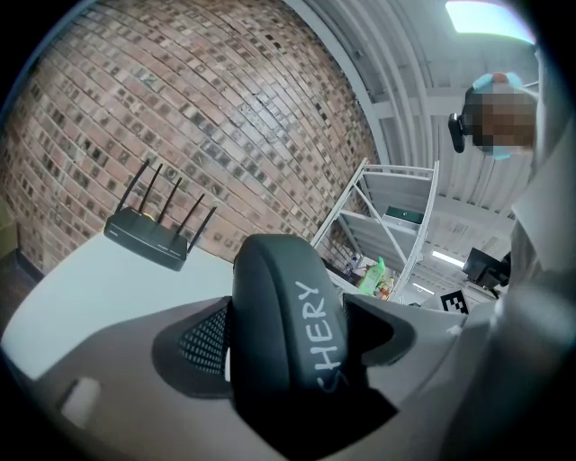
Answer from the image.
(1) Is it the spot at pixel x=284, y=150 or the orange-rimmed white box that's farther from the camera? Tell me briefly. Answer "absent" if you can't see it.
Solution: absent
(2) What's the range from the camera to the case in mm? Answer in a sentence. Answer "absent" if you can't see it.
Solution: As far as I can tell, the case is 69 mm from the camera.
